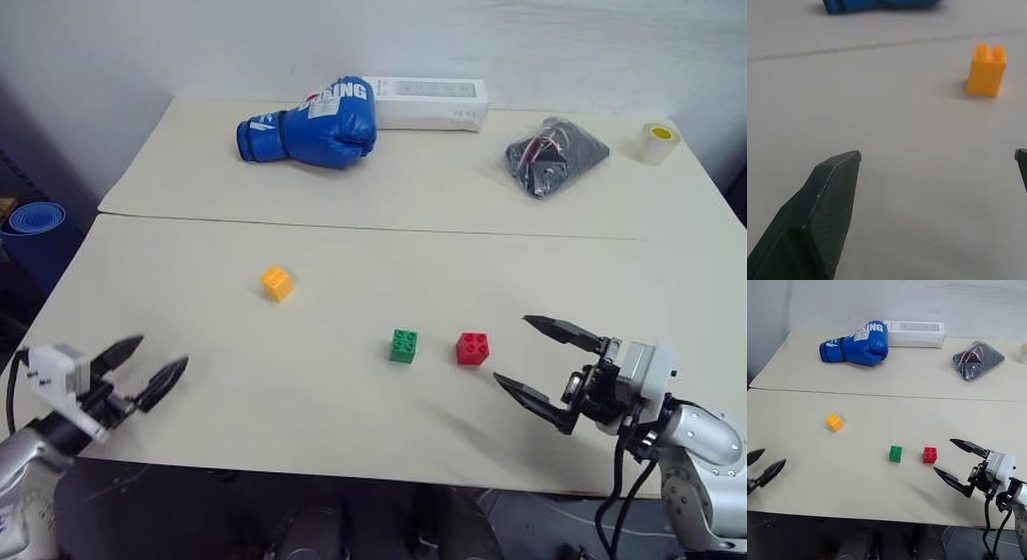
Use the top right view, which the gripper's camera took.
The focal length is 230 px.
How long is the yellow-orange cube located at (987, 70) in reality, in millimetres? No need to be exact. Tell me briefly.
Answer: Lengthwise, the yellow-orange cube located at (987, 70) comes in at around 46 millimeters.
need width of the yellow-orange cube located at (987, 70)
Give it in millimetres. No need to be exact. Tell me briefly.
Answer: The true width of the yellow-orange cube located at (987, 70) is 31 millimeters.
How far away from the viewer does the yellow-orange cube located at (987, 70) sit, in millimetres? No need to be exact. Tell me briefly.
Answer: The yellow-orange cube located at (987, 70) has a depth from the camera of 211 millimeters.
